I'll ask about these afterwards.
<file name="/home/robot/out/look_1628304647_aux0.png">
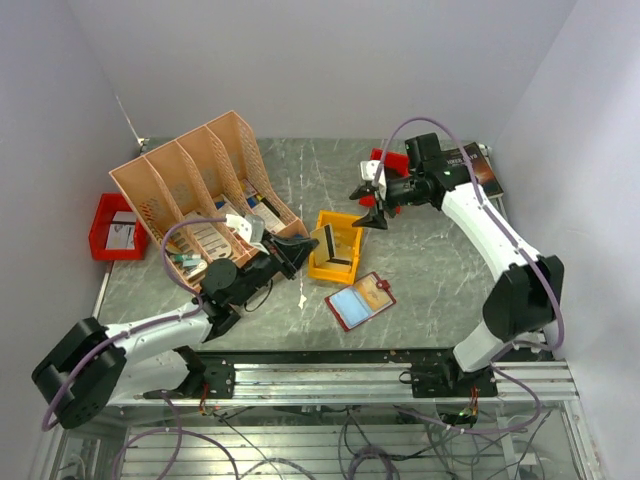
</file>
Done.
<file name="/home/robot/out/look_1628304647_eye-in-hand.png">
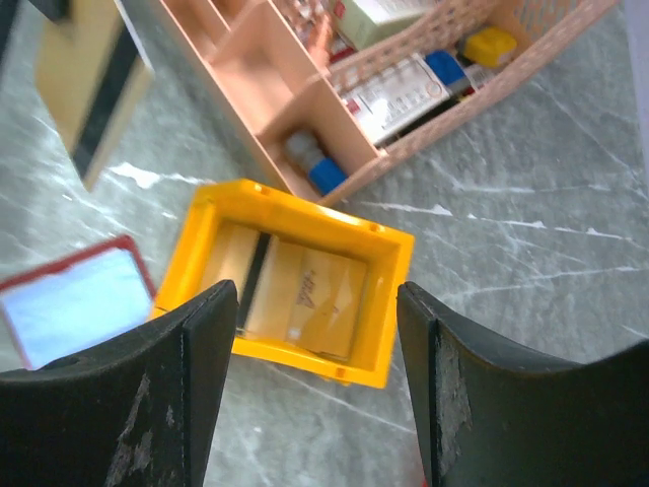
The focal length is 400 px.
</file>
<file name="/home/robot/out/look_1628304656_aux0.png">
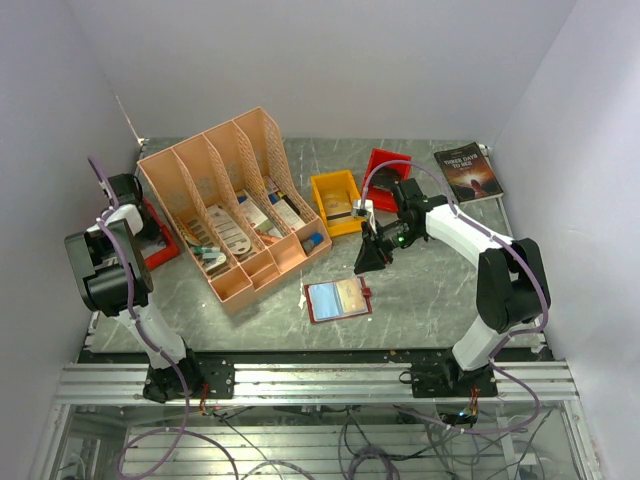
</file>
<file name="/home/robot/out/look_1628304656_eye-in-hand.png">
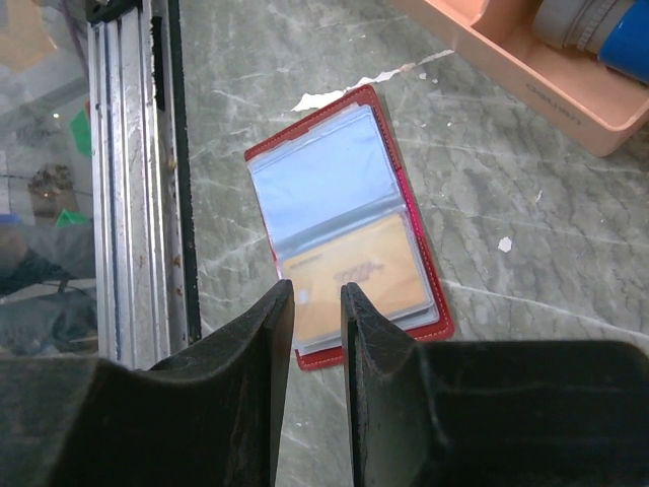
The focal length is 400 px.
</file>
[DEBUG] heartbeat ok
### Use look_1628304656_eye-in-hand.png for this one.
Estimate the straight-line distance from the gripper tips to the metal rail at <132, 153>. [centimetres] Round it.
roughly 29 cm

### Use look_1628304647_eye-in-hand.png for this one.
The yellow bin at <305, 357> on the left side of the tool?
yes

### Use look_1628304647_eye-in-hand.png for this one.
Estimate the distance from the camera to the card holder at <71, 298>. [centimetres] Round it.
That's 31 cm.

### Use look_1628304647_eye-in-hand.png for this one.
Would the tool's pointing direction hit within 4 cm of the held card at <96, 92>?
no

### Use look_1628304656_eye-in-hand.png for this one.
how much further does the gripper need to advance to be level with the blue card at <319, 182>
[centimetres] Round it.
Something like 11 cm.

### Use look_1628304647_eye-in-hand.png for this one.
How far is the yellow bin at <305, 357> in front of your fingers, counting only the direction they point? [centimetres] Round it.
3 cm forward.

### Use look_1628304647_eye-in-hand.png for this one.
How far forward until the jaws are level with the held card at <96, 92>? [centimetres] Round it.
3 cm forward.

